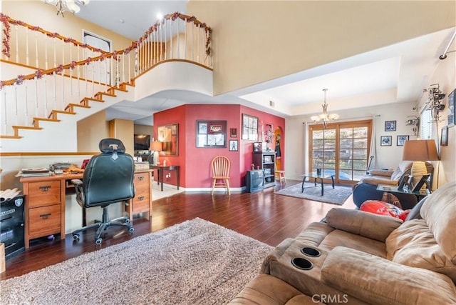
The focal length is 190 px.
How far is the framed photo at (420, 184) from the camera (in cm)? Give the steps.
Edges: (410, 183), (427, 183)
Real span ≈ 21.8 cm
Apparent span = 427 − 410 = 17 px
Depth = focal length × real span ÷ apparent span = 190 × 21.8 ÷ 17 = 243.6 cm
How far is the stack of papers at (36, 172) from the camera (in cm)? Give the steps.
Edges: (18, 173), (51, 172)
Real span ≈ 40.2 cm
Apparent span = √((51 − 18)² + (173 − 172)²) = 33 px
Depth = focal length × real span ÷ apparent span = 190 × 40.2 ÷ 33 = 231.5 cm
